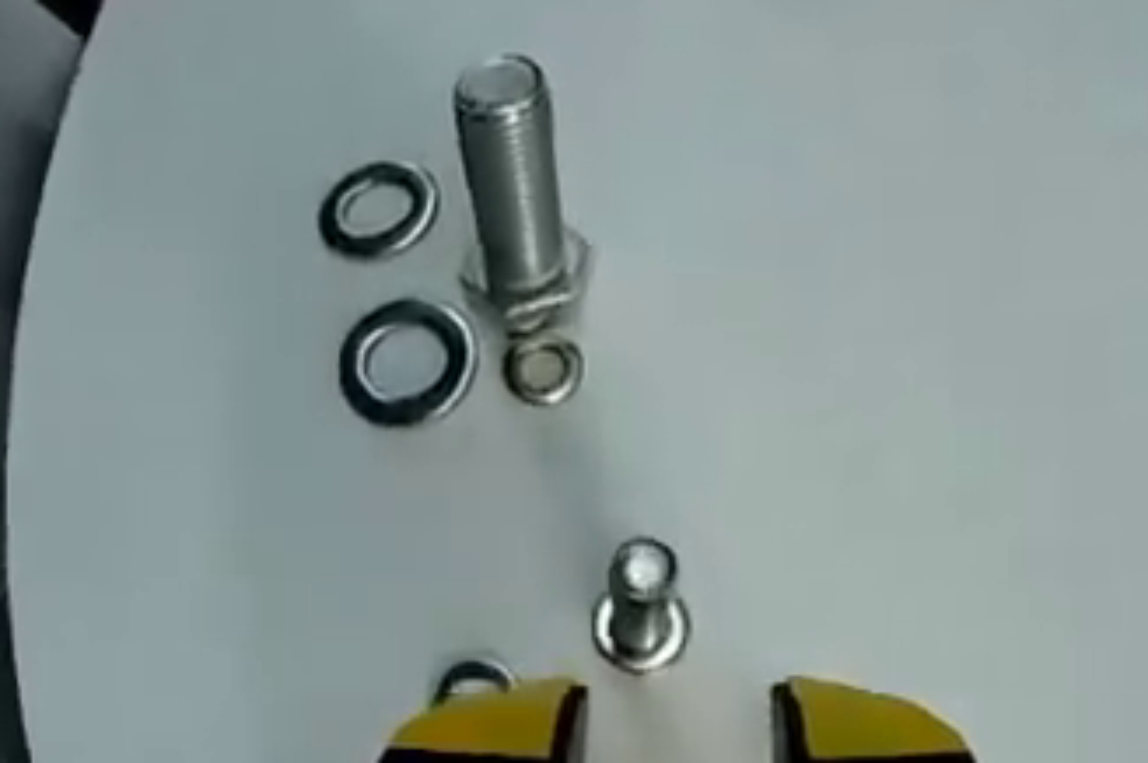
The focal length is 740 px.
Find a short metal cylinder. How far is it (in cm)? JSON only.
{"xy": [502, 103], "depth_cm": 13.1}
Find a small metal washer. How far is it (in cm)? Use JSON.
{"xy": [547, 348], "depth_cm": 18.2}
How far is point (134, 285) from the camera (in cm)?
19.1
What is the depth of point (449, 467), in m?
0.167
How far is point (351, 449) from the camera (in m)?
0.168
